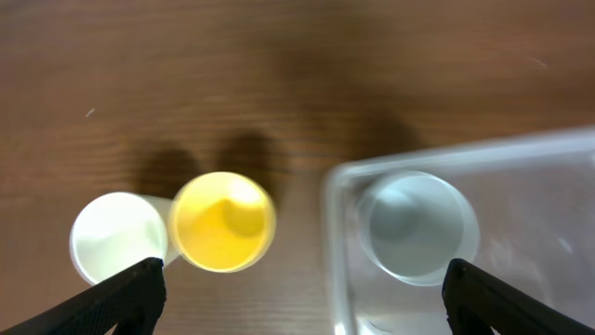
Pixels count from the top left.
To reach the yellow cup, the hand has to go left.
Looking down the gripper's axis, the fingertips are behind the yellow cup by 7.1 in.
